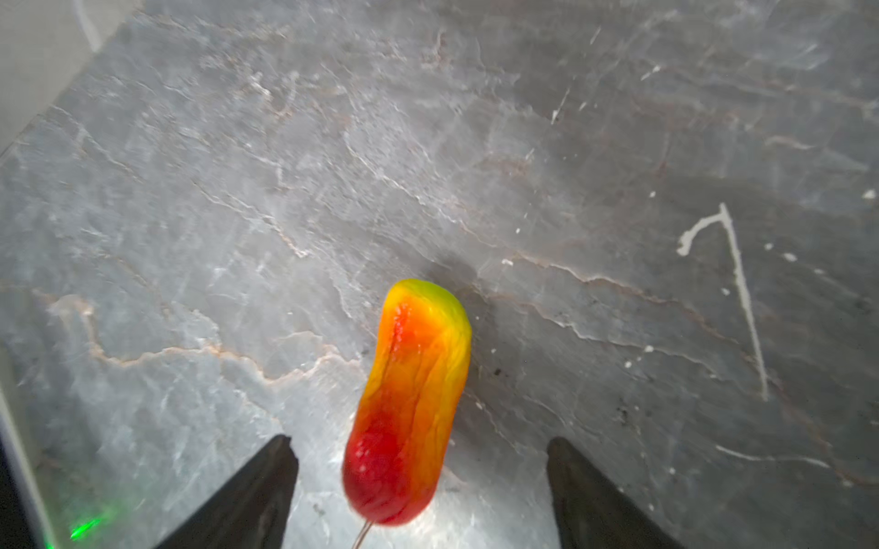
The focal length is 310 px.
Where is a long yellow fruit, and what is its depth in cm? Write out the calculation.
Position in the image: (395, 452)
Opposite edges: (364, 392), (454, 416)
Apparent span = √((454 − 364)² + (416 − 392)²) = 93 px
True span ≈ 3.2 cm
Depth = focal length × true span ÷ apparent span = 310 × 3.2 ÷ 93 = 10.7 cm
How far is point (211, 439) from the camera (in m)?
0.153
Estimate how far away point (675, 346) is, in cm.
11.8
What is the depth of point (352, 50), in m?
0.170
